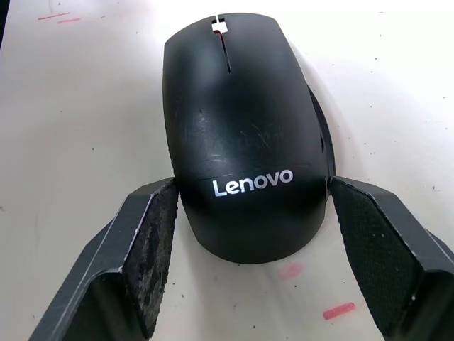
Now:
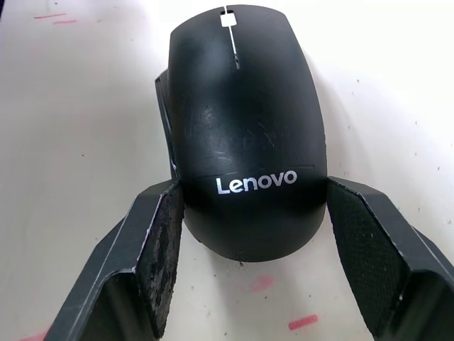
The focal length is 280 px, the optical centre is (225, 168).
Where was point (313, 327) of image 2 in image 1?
[350, 316]
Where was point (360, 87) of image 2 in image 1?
[378, 65]
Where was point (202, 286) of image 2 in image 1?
[226, 277]
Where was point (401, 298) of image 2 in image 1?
on the gripper
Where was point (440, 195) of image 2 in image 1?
out of view
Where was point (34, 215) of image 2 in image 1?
[45, 212]
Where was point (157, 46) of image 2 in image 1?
[163, 38]
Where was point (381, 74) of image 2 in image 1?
[399, 51]
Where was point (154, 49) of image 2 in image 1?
[160, 40]
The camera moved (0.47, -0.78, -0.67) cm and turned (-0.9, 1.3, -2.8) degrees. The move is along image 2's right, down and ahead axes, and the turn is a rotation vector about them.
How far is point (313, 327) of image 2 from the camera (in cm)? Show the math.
In image 1: (350, 316)
Lens distortion: small
Corrected for the turn = (350, 316) rotated by (0.9, -1.3, 2.8) degrees = (334, 315)
Shift in x = 334 - 313 = 21 px
Pixels from centre = 334 - 225 = 109 px
Depth = (focal length * move right - pixels from centre * move ahead) / shift = (280 * 0.47 - 109 * (-0.67)) / 21 = (131.6 - (-73.03)) / 21 = 204.63 / 21 = 9.7 cm
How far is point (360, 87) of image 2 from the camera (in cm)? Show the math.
In image 1: (378, 65)
Lens distortion: small
Corrected for the turn = (378, 65) rotated by (0.9, -1.3, 2.8) degrees = (376, 69)
Shift in y = 69 - 87 = -18 px
Pixels from centre = 69 - 168 = -99 px
Depth = (focal length * move down - pixels from centre * move ahead) / shift = (280 * (-0.78) - (-99) * (-0.67)) / (-18) = (-218.4 - 66.33) / (-18) = -284.73 / (-18) = 15.8 cm
